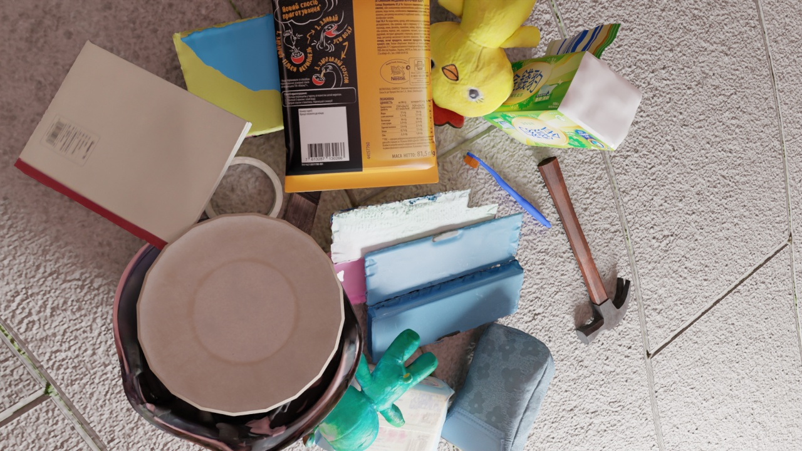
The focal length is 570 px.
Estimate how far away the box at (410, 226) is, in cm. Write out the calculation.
Opposite edges: (350, 299), (497, 204)
Actual size ≈ 22.0 cm
Apparent size = √((497 - 350)² + (299 - 204)²) = 175 px
Distance = focal length · actual size / apparent size = 570 · 22.0 / 175 = 71.7 cm
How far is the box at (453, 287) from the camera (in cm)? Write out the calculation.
Opposite edges: (367, 311), (523, 269)
Actual size ≈ 21.2 cm
Apparent size = √((523 - 367)² + (311 - 269)²) = 162 px
Distance = focal length · actual size / apparent size = 570 · 21.2 / 162 = 74.6 cm
